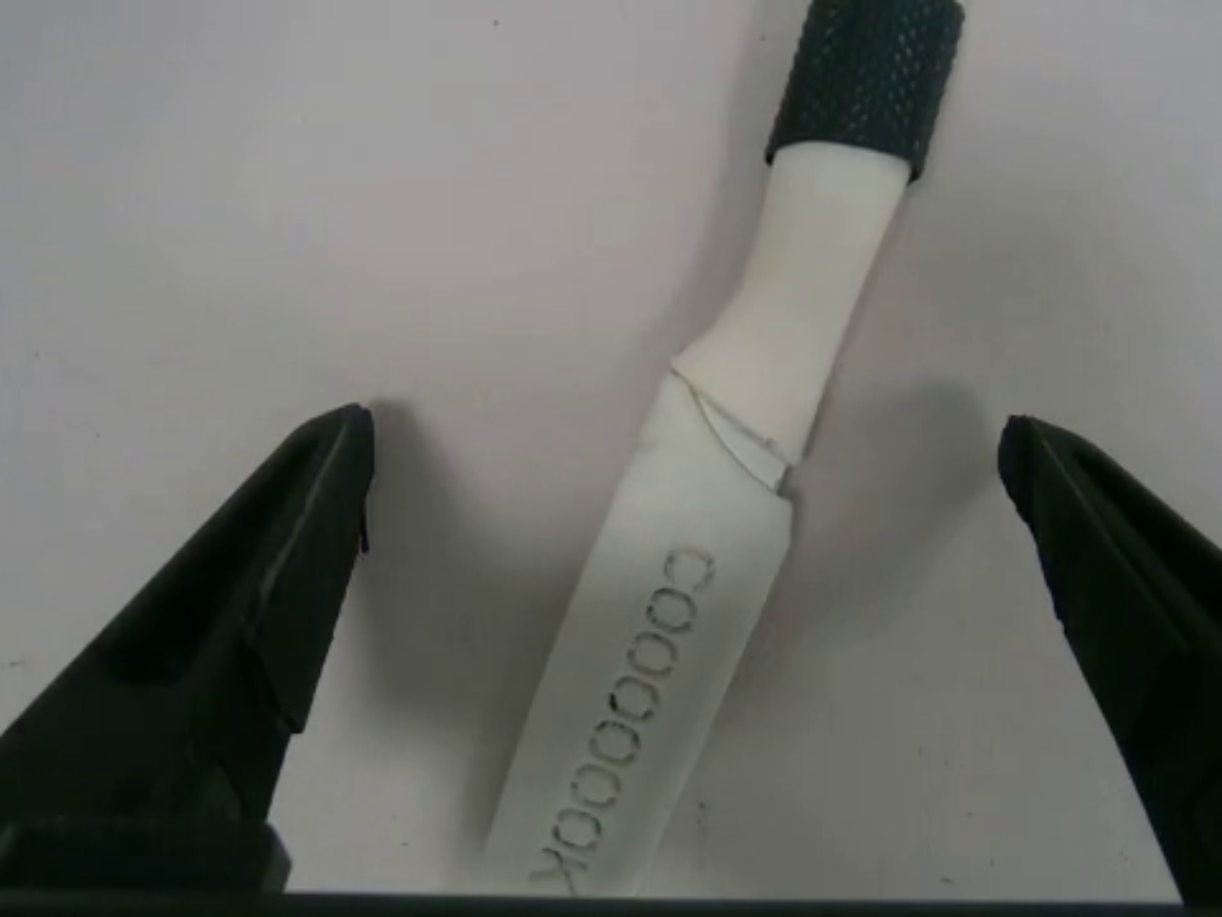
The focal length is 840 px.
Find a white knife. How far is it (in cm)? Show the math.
Location: (688, 556)
Endpoints: (647, 418), (784, 473)
Size in the image = √((784 − 647)² + (473 − 418)²) = 148 px
Real size ≈ 2.5 cm
Distance from the camera = focal length × real size ÷ size in the image = 840 × 2.5 ÷ 148 = 14.2 cm
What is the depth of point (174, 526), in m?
0.15
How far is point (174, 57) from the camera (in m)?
0.15
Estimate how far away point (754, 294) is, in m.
0.14
